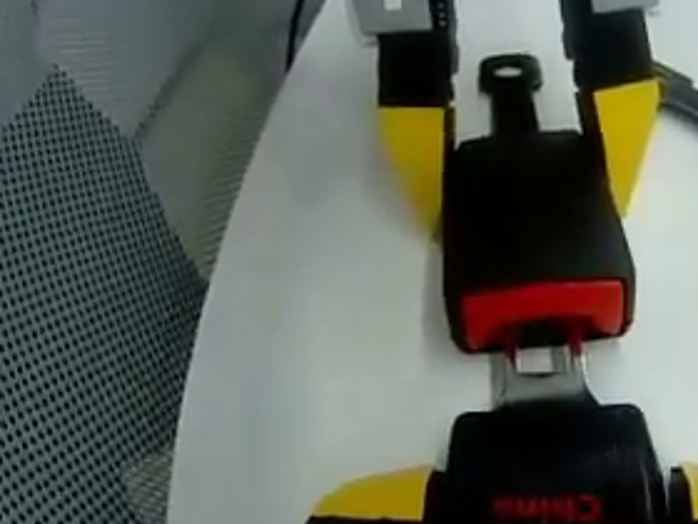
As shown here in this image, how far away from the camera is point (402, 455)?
14.4 cm

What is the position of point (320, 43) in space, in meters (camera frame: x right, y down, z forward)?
(-0.025, -0.131, 0.309)

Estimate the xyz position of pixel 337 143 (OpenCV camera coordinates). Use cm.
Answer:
(-0.7, -5.3, 23.9)

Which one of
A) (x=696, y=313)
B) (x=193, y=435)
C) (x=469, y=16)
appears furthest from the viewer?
(x=469, y=16)

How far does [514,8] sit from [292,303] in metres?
0.221

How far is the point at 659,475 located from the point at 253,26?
1.293 ft

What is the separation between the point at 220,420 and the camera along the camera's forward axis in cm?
16.9

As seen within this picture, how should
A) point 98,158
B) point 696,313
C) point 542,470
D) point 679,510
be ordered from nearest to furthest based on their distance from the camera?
point 679,510 < point 542,470 < point 696,313 < point 98,158

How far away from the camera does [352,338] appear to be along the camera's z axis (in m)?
0.173

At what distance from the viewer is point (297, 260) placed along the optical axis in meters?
0.201

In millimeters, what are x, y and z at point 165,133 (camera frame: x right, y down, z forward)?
(-143, -91, 376)

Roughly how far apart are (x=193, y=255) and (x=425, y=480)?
0.353 m

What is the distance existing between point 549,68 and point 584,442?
192mm

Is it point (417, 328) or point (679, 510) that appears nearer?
point (679, 510)

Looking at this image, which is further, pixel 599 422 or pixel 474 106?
pixel 474 106

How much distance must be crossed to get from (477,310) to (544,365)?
0.075ft

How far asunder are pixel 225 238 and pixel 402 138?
0.323 feet

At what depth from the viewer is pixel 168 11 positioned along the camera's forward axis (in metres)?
0.338

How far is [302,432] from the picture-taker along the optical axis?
6.22 inches

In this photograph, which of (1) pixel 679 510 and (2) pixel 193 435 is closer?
(1) pixel 679 510

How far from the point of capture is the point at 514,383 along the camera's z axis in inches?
5.04

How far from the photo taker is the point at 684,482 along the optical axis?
8.6 cm

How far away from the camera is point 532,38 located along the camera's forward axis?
0.256 meters
